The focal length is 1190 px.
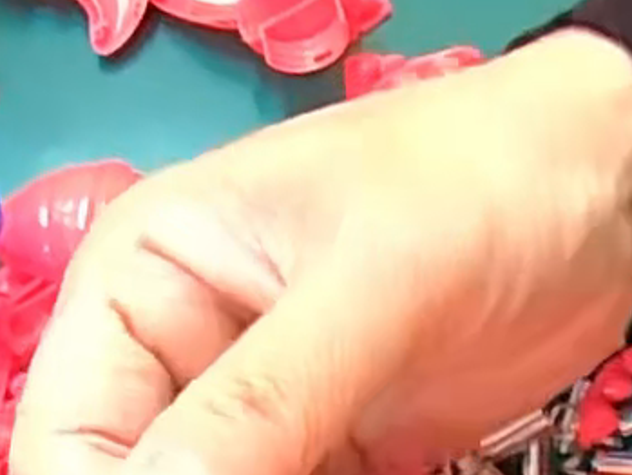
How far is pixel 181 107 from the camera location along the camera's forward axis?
336 mm

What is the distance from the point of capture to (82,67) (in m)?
0.336

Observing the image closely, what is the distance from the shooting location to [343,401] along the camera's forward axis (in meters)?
0.160

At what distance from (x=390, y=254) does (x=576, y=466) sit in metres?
0.124

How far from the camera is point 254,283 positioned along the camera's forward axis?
0.599 ft

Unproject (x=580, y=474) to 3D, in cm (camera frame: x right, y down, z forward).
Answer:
(5.9, 5.3, 26.6)

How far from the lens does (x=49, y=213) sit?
11.41 inches

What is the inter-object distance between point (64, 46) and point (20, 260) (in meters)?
0.076

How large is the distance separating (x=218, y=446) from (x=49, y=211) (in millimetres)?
151

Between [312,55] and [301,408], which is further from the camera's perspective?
[312,55]

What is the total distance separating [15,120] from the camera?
0.346m

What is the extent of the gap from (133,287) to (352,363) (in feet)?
0.134

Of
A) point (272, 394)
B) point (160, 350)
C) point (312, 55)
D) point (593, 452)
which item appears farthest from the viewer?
point (312, 55)

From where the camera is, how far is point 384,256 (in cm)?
16.2

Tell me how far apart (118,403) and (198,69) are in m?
0.173

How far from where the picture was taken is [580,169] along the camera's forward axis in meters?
0.189

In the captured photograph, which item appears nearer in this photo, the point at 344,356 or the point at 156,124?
the point at 344,356

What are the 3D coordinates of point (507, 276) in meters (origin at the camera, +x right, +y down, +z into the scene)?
(0.027, 0.006, 0.173)

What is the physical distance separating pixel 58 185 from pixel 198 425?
155mm

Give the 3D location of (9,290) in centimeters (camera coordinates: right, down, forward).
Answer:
(-7.5, 1.3, 28.7)

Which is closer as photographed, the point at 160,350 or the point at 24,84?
the point at 160,350

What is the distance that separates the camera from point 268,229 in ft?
0.604

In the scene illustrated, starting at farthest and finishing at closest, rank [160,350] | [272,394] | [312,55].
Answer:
[312,55], [160,350], [272,394]
